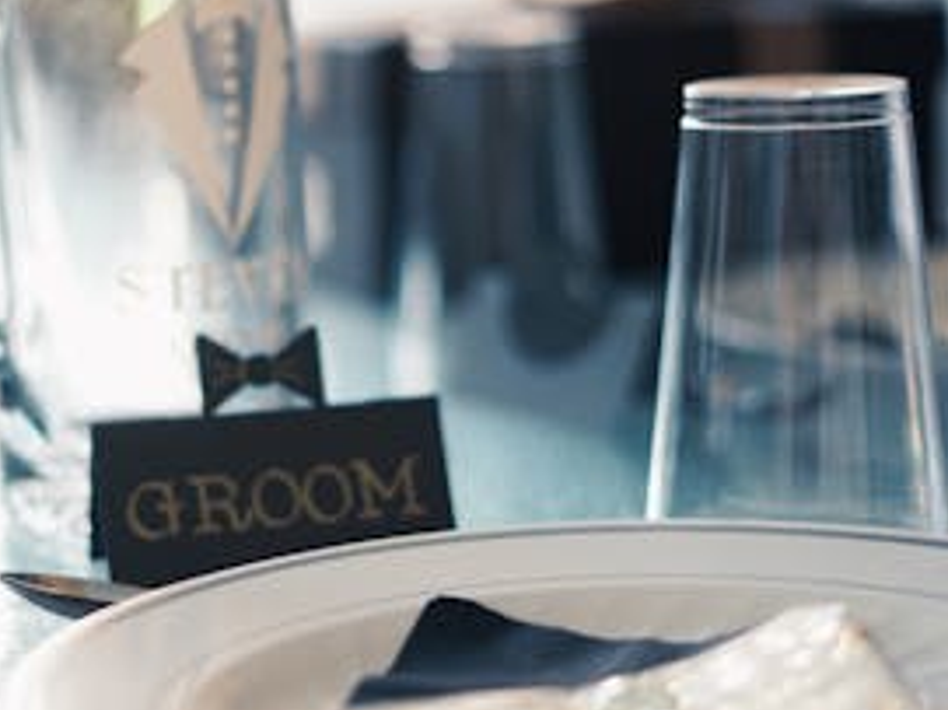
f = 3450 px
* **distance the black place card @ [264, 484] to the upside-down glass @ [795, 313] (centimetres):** 13.7
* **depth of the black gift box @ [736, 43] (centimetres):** 140.9
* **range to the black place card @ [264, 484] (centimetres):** 85.4
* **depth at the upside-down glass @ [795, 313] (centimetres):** 83.7
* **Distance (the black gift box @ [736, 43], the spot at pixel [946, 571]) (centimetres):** 72.0
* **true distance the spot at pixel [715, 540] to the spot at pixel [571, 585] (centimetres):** 3.5
